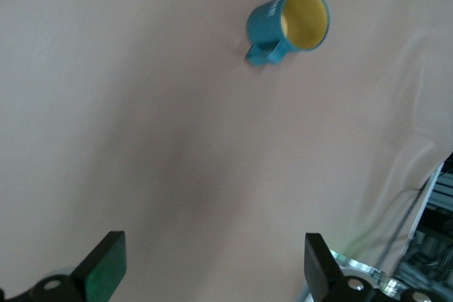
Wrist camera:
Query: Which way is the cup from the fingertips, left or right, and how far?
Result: Something like 9.3 cm to the right.
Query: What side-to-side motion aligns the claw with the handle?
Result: Approximately 4.4 cm to the right.
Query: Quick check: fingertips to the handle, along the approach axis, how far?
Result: Around 27.6 cm to go.
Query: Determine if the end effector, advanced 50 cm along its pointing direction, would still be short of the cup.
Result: Nope.
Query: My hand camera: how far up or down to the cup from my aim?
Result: Estimate: 18.4 cm up.
